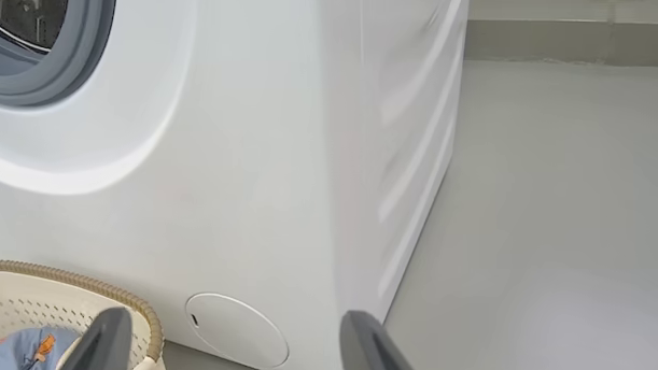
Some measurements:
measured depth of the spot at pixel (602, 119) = 84.1 centimetres.
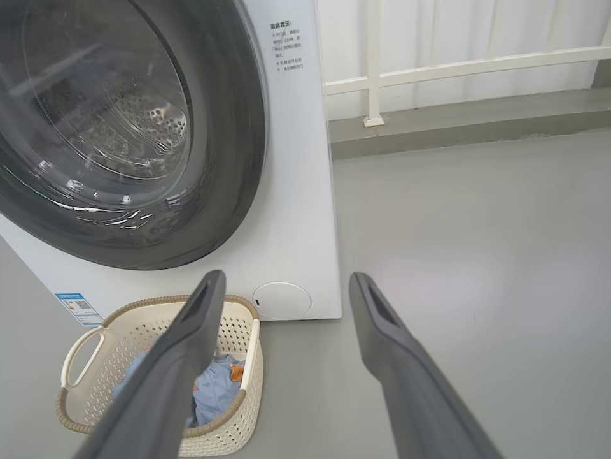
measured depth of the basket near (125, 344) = 52.3 centimetres.
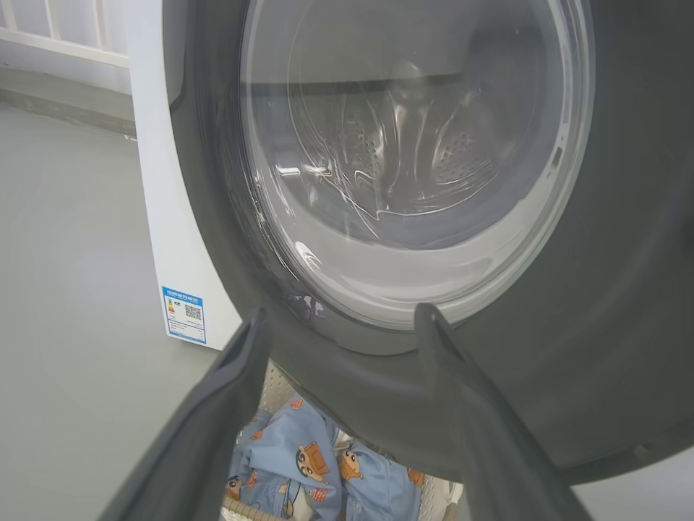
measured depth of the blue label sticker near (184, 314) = 55.9 centimetres.
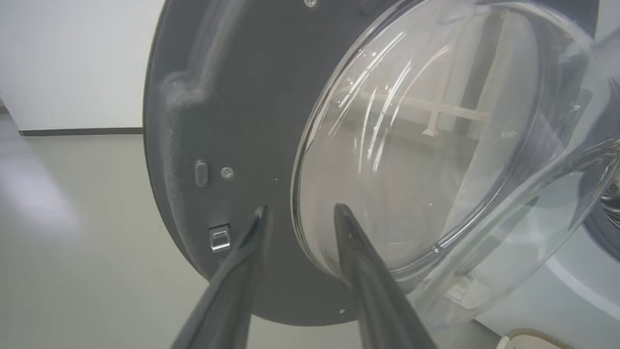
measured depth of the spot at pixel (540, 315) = 42.2 centimetres.
